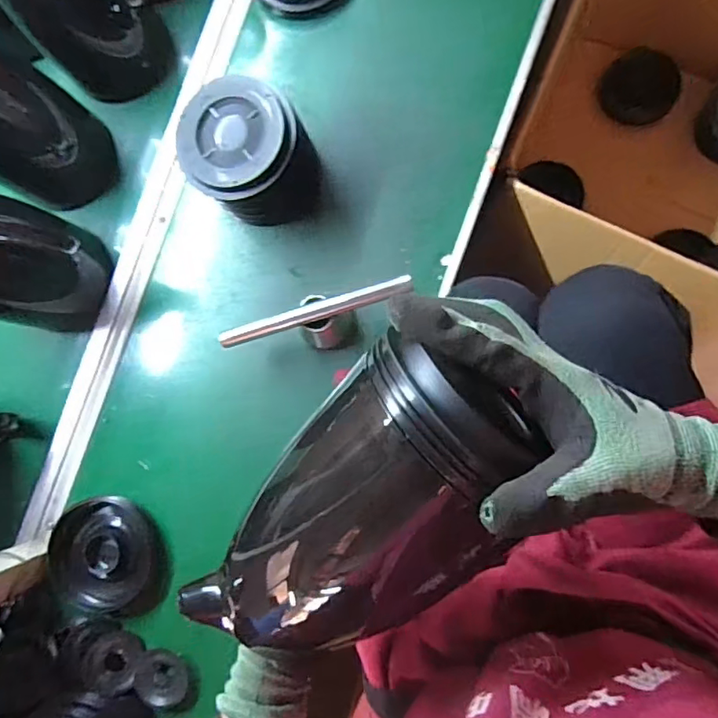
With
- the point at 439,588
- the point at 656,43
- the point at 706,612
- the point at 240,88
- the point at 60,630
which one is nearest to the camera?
the point at 439,588

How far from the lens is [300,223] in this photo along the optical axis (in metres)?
0.614

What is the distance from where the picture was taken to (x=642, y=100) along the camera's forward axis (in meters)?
0.927

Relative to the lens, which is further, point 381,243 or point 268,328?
point 381,243

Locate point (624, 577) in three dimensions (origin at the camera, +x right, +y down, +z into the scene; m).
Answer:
(0.219, 0.181, 0.447)

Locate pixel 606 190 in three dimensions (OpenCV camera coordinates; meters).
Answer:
(0.463, -0.317, 1.021)

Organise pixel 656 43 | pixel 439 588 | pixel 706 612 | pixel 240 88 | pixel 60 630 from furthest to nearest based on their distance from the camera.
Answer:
pixel 656 43
pixel 60 630
pixel 240 88
pixel 706 612
pixel 439 588

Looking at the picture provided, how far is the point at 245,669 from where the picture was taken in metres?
0.356

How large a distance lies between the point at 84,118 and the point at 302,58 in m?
0.262

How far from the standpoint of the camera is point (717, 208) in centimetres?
92.4

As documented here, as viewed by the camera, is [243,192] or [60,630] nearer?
[243,192]

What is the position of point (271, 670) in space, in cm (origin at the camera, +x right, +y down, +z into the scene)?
(-5.8, 20.6, 35.2)

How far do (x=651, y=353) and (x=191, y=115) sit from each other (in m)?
0.484

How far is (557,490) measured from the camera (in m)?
0.219

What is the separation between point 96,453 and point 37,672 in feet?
0.788

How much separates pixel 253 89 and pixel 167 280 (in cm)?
23.1

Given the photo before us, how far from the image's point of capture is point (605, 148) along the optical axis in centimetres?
99.4

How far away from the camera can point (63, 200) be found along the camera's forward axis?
624 mm

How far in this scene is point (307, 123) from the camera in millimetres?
617

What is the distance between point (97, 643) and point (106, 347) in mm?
327

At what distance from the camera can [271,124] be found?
0.513 metres

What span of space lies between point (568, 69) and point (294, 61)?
554 millimetres
